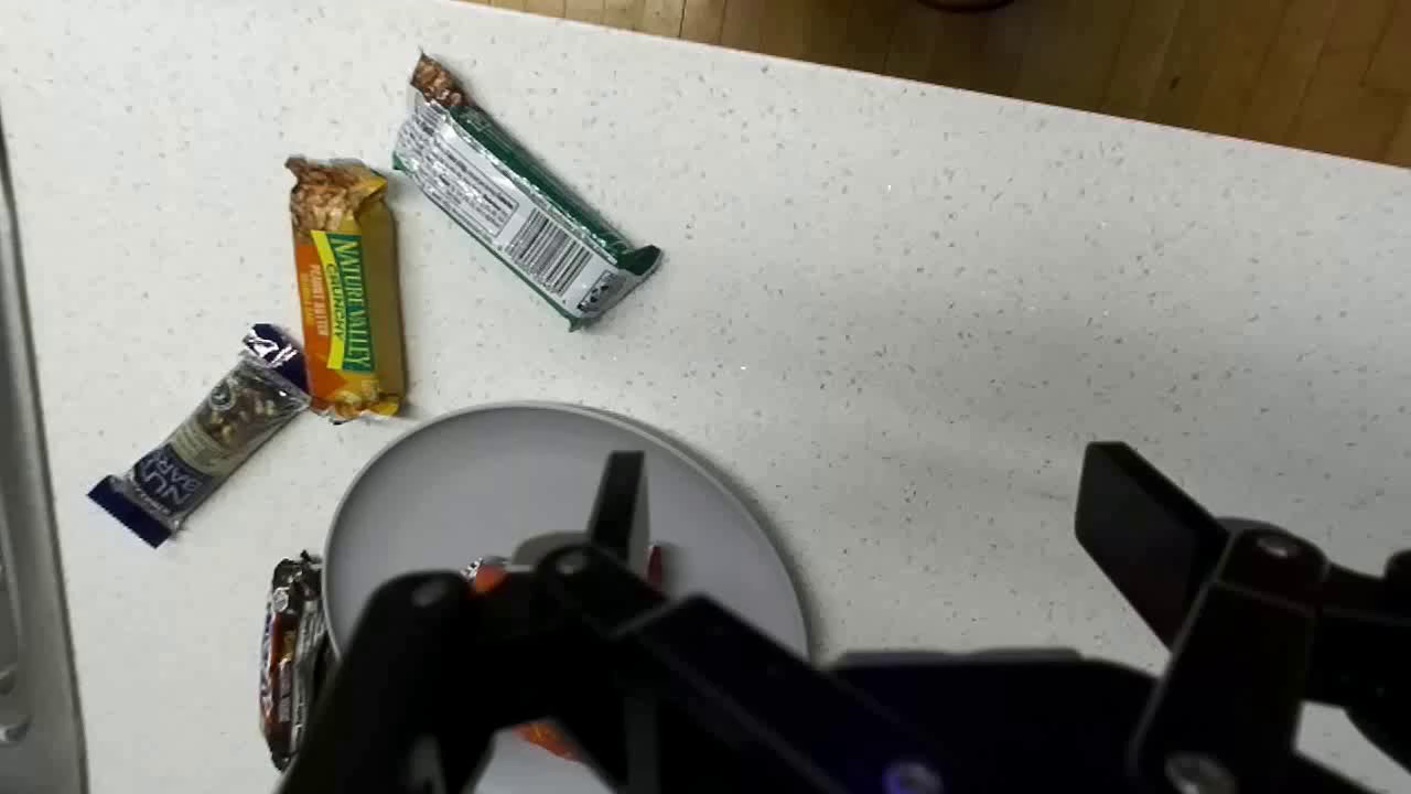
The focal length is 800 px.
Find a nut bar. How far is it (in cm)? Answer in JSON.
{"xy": [472, 169], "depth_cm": 34.2}
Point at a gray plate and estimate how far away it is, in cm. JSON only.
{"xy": [482, 481], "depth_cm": 41.3}
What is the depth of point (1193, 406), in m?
0.339
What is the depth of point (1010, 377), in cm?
35.0
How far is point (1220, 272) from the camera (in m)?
0.321
